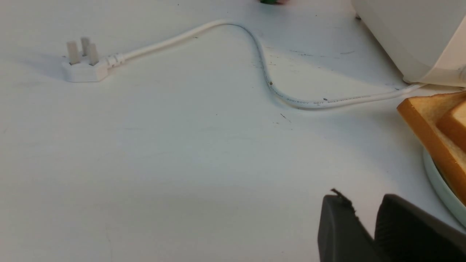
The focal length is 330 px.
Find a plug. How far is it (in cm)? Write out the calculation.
Location: (86, 67)
Endpoints: (93, 43), (93, 81)
Size in pixels = 81 - 43 = 38 px
Real size ~ 3.4 cm
Distance from the camera = focal length * real size / size in pixels = 330 * 3.4 / 38 = 29.5 cm
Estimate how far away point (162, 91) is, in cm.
30.5
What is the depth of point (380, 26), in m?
0.433
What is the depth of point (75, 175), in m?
0.224
